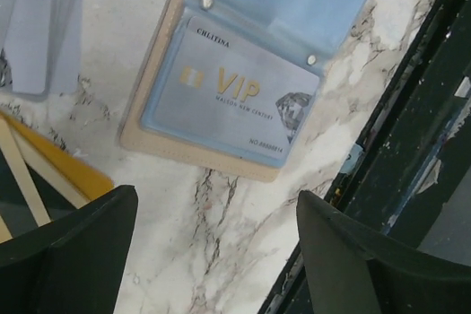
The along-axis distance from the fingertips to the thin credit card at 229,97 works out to 6.1 cm.
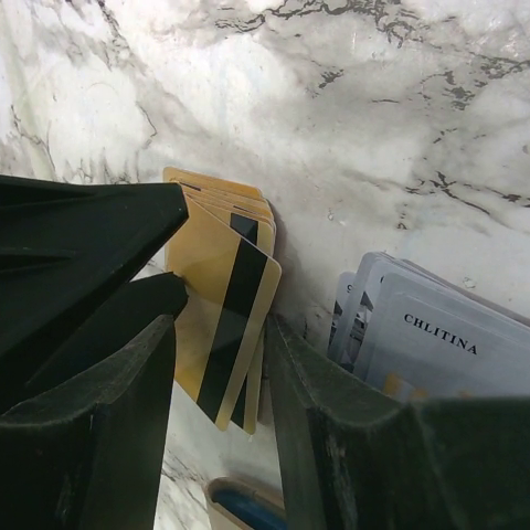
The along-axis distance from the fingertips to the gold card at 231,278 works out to 1.6 cm.
